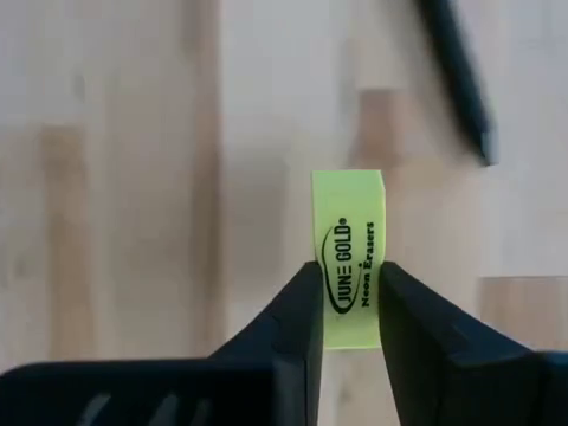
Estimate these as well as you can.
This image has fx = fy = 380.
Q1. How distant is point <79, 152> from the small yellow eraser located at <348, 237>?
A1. Roughly 8.9 cm.

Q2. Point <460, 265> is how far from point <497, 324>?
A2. About 2.6 cm, straight-line.

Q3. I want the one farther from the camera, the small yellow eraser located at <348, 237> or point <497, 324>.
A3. The more distant is point <497, 324>.

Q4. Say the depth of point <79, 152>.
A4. Close to 12.6 cm.

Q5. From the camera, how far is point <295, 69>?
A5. Point <295, 69> sits about 12.1 cm away.

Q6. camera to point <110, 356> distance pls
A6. Point <110, 356> sits about 13.4 cm away.

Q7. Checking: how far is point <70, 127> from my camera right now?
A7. Around 12.5 cm.

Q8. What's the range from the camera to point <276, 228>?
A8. Roughly 12.7 cm from the viewpoint.

